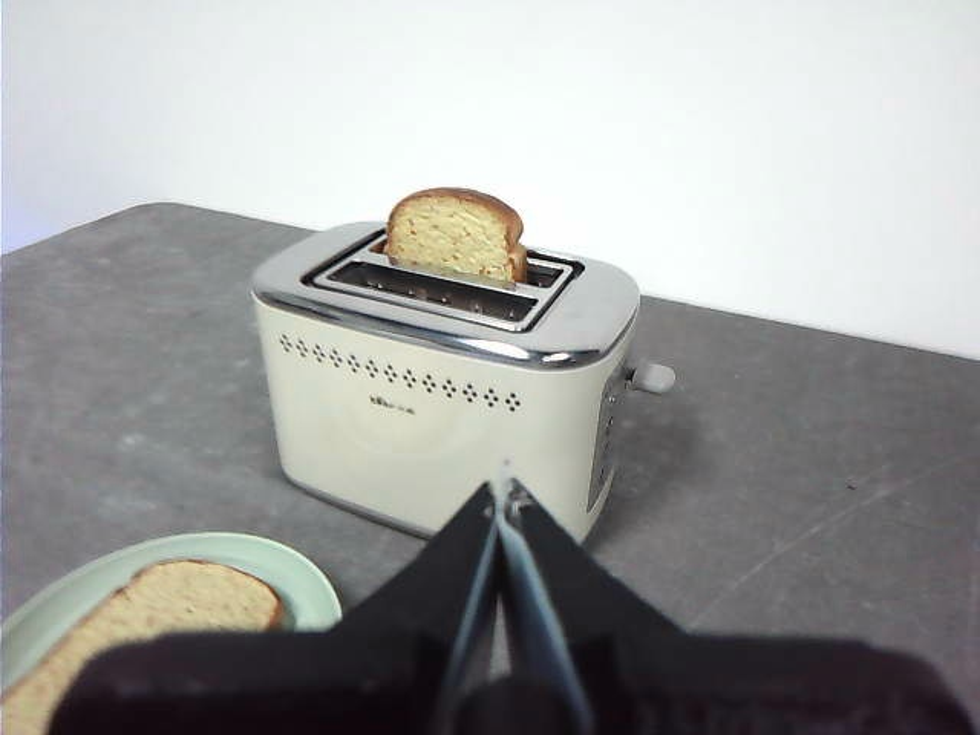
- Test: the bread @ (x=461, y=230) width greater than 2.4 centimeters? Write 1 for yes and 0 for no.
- 1
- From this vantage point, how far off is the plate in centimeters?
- 43.1 centimeters
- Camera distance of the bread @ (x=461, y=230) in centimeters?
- 46.5 centimeters
